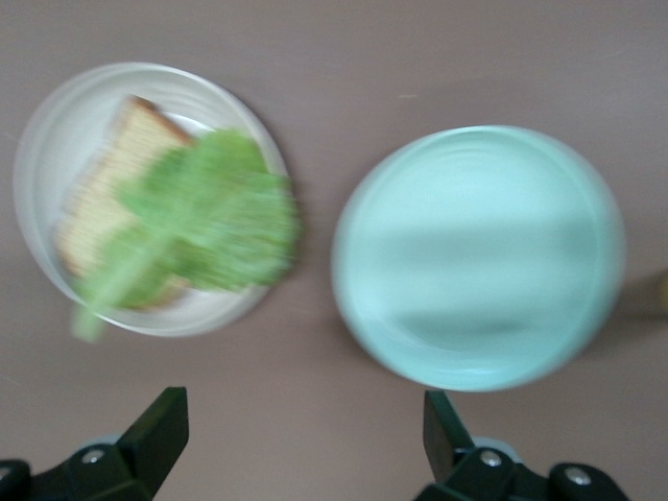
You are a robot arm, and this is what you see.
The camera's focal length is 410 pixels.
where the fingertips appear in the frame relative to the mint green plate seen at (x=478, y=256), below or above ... Below.
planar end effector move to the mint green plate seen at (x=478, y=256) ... Right by 12.4 cm, up by 3.8 cm.
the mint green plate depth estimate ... 31.8 cm.
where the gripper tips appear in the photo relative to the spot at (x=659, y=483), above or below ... Above.
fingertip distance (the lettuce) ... 16.4 cm.
